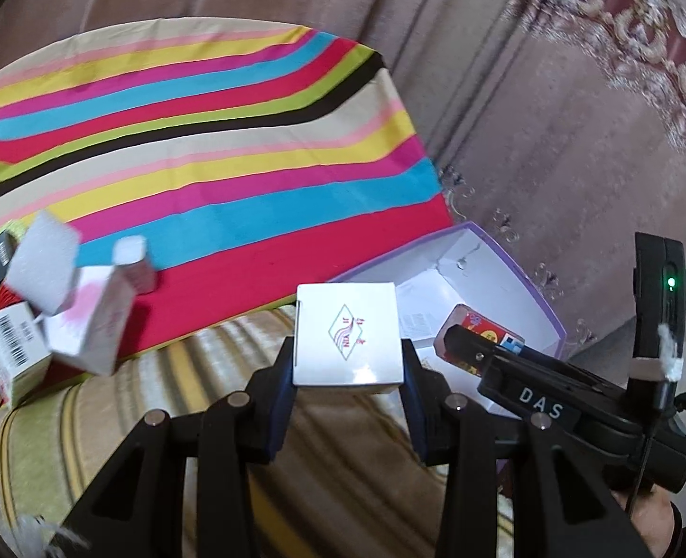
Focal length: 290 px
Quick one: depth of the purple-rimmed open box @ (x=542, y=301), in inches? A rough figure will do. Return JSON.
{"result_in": 14}
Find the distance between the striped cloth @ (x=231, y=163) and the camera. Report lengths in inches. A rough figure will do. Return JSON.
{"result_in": 13}
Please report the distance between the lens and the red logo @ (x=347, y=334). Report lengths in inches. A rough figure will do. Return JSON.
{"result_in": 4}
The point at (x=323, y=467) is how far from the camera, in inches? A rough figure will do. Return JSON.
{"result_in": 4}
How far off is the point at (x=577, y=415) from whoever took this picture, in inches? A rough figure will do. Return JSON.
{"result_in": 3}
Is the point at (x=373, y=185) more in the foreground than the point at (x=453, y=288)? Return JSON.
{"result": true}
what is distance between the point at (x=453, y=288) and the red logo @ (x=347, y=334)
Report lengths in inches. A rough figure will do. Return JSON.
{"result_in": 16}
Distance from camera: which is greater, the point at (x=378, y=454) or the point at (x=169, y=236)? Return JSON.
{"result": "point at (x=169, y=236)"}
